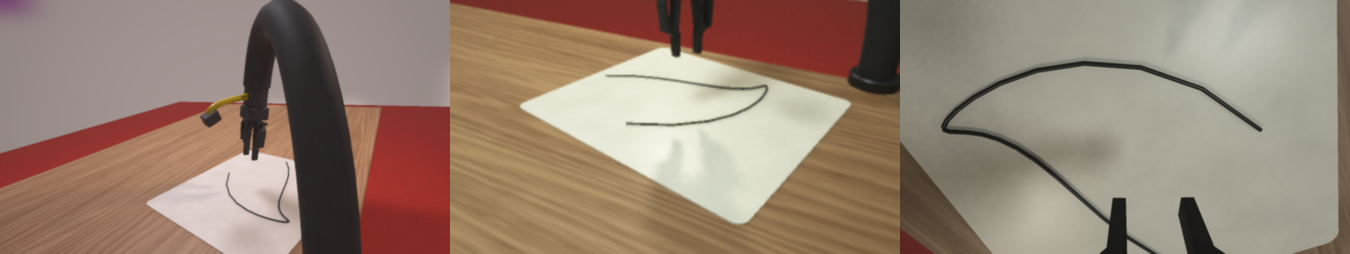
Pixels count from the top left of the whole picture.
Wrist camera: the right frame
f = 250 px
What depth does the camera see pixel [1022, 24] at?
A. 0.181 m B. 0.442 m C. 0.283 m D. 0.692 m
A
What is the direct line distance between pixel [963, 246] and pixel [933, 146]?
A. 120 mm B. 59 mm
A
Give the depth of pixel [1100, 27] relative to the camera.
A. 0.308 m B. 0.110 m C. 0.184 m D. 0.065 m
C
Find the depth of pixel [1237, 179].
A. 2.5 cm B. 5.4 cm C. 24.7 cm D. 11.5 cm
C
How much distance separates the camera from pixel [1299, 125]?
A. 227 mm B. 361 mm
A
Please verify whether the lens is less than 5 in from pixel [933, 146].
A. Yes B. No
B
